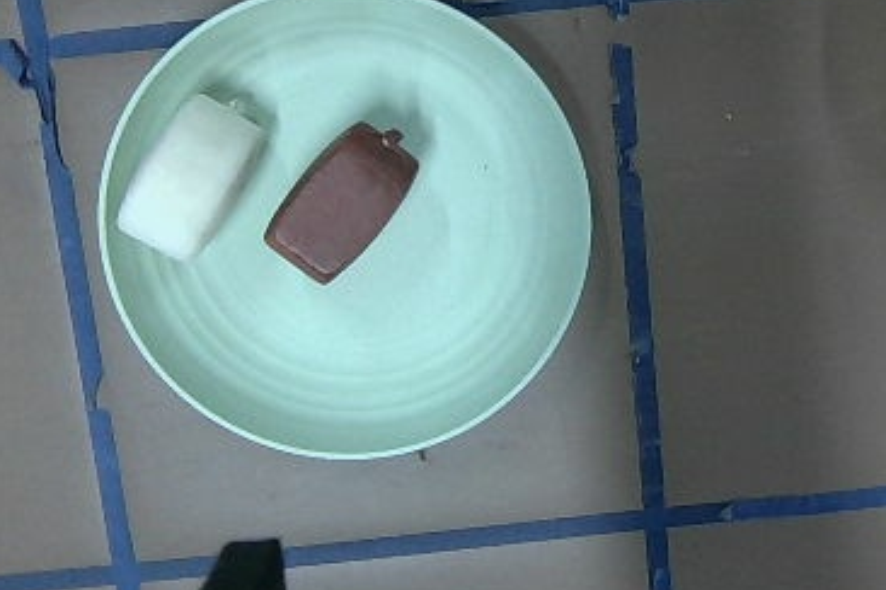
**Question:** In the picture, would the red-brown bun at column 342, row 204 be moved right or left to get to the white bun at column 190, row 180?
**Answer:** left

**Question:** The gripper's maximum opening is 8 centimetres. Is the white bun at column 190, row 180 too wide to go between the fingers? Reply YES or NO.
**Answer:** NO

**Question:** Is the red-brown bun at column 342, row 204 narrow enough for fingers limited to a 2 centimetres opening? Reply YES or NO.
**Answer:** NO

